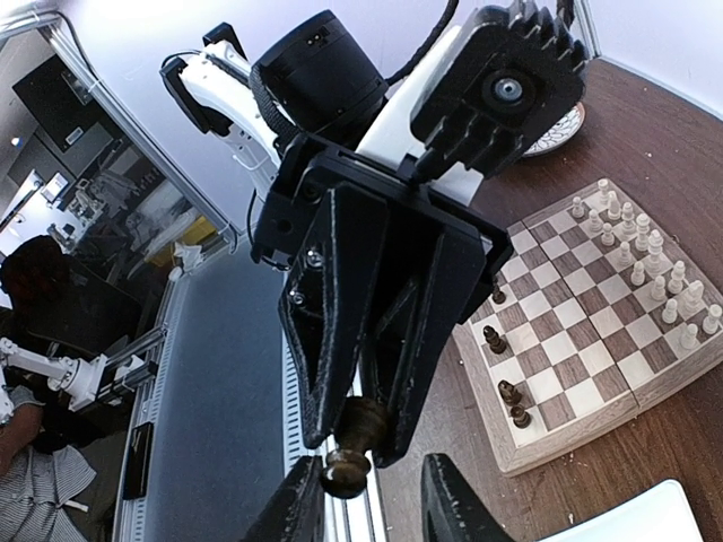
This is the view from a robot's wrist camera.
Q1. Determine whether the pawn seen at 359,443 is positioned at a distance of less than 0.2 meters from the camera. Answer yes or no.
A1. yes

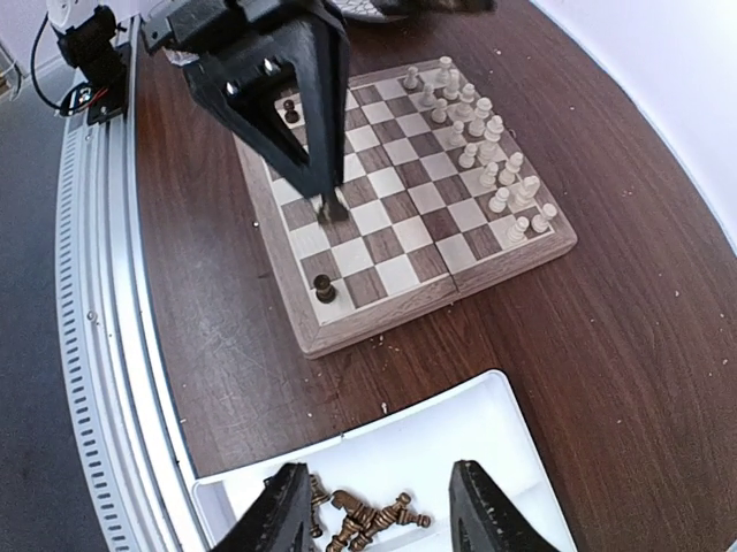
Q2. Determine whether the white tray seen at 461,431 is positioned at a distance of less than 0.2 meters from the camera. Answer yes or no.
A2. no

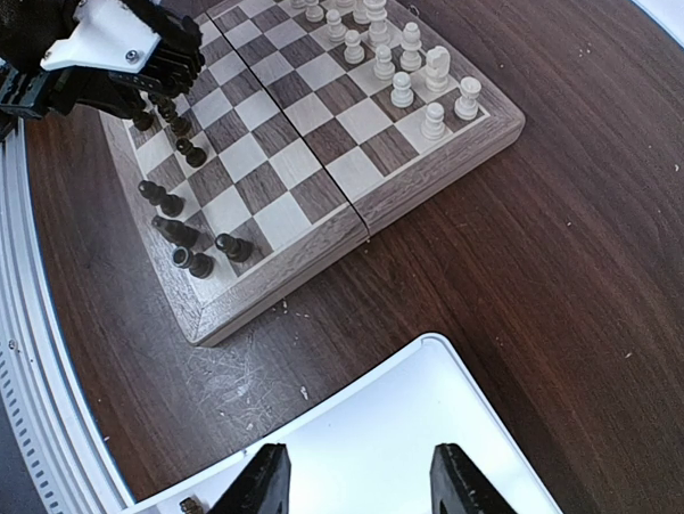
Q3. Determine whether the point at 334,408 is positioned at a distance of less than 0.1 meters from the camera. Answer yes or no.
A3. no

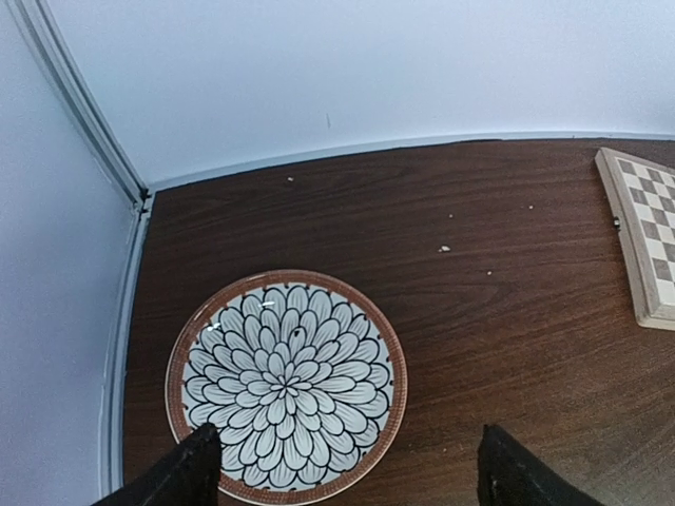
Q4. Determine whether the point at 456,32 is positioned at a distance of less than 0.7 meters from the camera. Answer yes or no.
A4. yes

